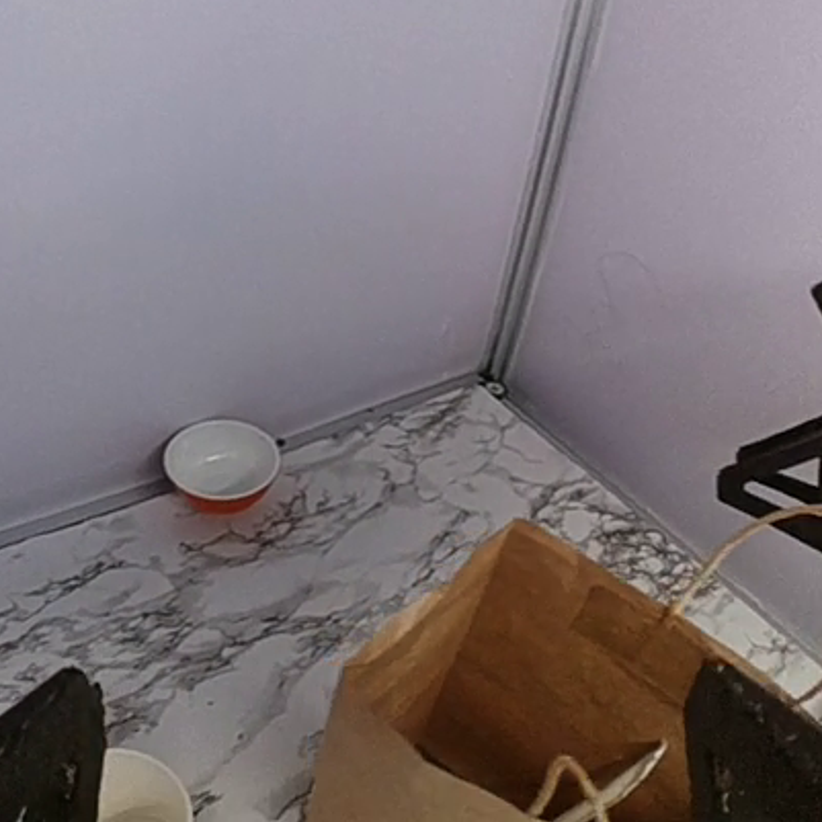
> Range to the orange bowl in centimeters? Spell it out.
seventy-two centimetres
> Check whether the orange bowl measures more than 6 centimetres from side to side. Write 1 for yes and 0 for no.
1
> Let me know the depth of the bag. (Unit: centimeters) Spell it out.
thirty-five centimetres
